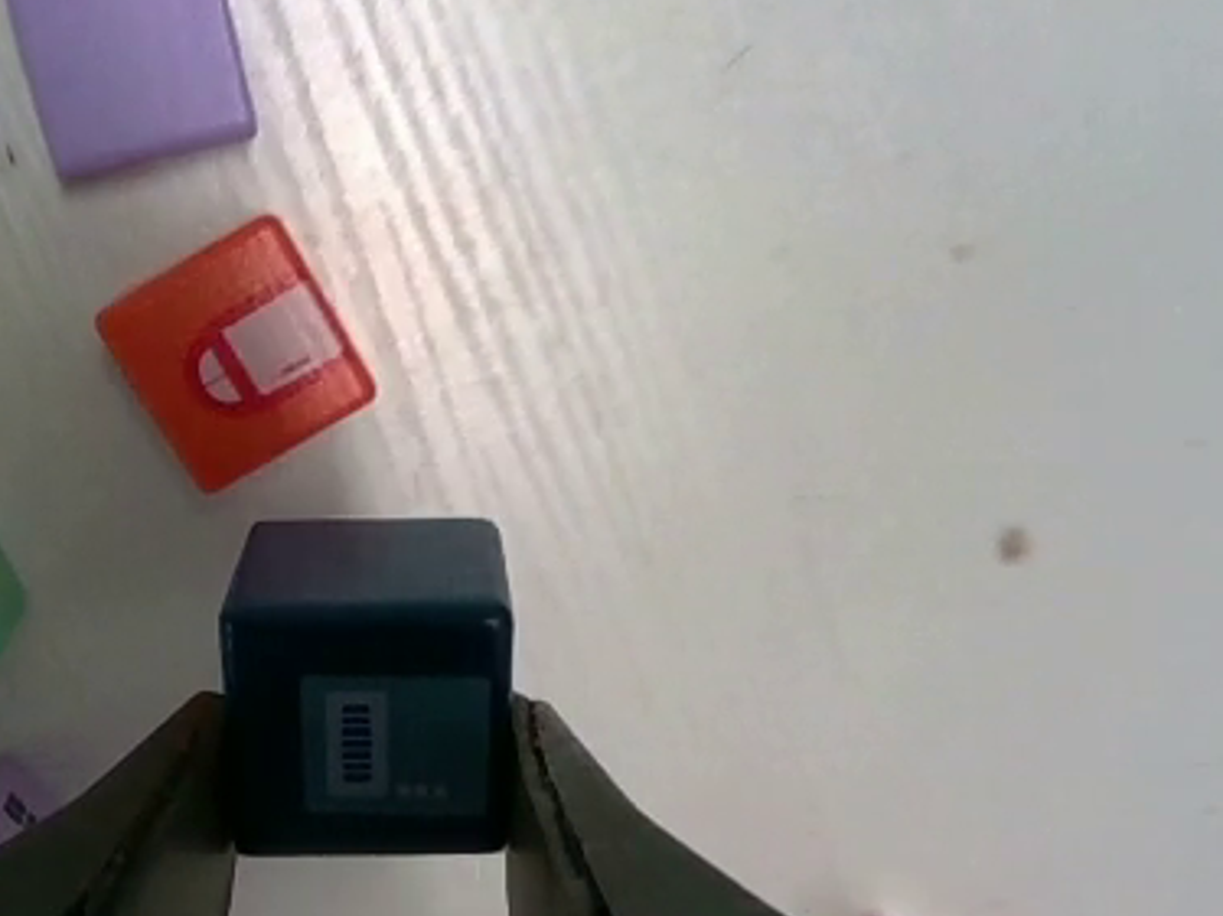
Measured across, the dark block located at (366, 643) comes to 29 mm.
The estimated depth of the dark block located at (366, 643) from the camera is 128 mm.
